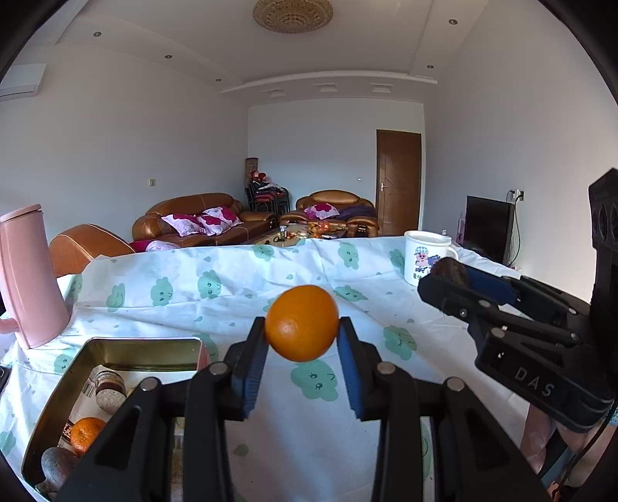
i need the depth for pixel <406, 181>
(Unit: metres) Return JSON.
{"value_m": 3.938}
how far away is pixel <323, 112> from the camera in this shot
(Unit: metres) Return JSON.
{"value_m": 3.900}
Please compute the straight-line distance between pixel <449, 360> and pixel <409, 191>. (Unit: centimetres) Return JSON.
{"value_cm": 443.7}
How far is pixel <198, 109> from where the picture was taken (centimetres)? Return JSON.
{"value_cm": 285.0}
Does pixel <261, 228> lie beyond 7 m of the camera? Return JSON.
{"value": false}
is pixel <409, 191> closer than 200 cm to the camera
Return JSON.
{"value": false}
